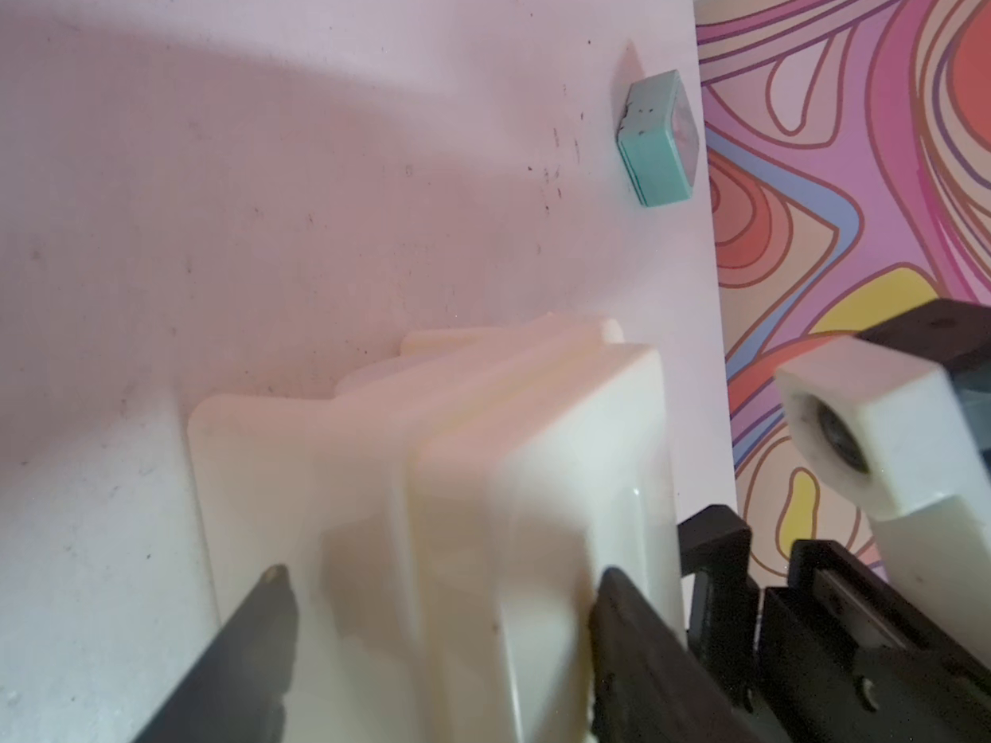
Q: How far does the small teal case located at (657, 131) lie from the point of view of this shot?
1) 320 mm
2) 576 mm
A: 1
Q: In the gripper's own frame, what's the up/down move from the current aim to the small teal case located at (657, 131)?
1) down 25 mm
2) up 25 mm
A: 2
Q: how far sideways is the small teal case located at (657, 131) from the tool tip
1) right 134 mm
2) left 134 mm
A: 1
